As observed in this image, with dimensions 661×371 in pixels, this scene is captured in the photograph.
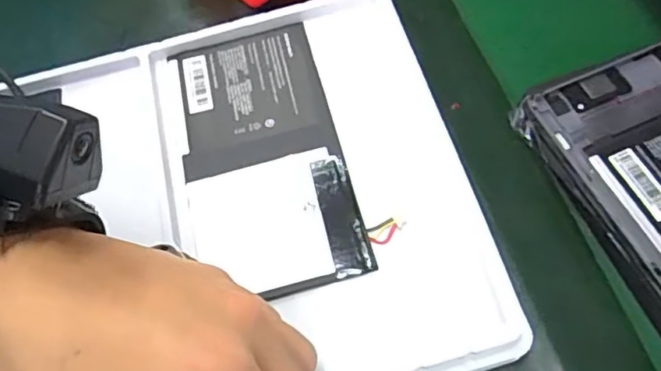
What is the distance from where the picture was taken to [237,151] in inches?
13.15

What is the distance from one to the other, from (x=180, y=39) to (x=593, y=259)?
0.278 meters

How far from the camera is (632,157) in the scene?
1.046 feet

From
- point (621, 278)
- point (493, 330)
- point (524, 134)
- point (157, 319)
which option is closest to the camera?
point (157, 319)

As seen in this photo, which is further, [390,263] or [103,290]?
[390,263]

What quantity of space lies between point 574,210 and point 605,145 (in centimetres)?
4.2

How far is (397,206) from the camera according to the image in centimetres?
31.0

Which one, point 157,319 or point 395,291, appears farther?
point 395,291

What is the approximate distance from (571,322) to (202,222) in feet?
0.673

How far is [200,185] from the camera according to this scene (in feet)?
1.076

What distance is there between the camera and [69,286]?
195 millimetres

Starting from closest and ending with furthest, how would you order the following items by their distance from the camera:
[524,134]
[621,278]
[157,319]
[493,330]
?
[157,319], [493,330], [621,278], [524,134]

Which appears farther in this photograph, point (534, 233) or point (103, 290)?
point (534, 233)

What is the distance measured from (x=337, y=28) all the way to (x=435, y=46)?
6.5cm

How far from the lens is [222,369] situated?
188 mm

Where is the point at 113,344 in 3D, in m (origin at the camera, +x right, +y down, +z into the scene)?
(-0.071, 0.052, 0.187)

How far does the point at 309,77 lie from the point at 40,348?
0.222 meters

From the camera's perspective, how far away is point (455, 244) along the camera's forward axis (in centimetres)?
29.9

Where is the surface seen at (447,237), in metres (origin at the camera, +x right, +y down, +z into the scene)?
(0.061, 0.027, 0.301)

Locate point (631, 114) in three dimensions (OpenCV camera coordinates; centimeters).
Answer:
(17.5, -4.1, 33.4)

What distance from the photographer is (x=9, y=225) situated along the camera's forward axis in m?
0.193

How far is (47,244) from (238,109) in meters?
0.164

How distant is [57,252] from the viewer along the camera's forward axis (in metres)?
0.204
